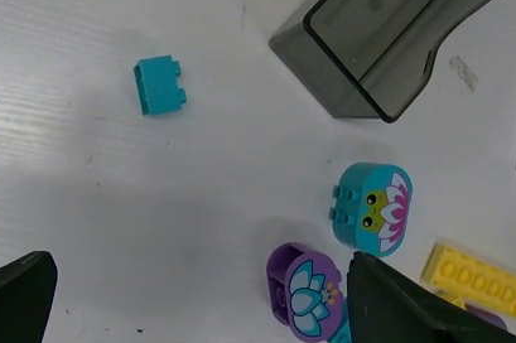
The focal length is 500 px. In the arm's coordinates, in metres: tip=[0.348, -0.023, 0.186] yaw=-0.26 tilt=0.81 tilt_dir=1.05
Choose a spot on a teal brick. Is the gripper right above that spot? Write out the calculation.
Teal brick: pixel (162, 86)
Spot straight below the gripper: (125, 206)
Error right in the image ≈ 0.018 m
Error up in the image ≈ 0.072 m
Image right, in the arm's axes = (cos(yaw), sin(yaw)) = (cos(-0.26), sin(-0.26)) = (0.966, -0.257)
Image up, in the arm's axes = (-sin(yaw), cos(yaw)) = (0.257, 0.966)
Move = error right × image right + error up × image up = 0.018 × (0.966, -0.257) + 0.072 × (0.257, 0.966) = (0.036, 0.065) m
Goal = tip + move = (0.348, -0.023) + (0.036, 0.065) = (0.384, 0.042) m
Length of the move = √(0.036² + 0.065²) = 0.074 m
Lined up (within 0.02 m)? 0.074 ≥ 0.02, so no
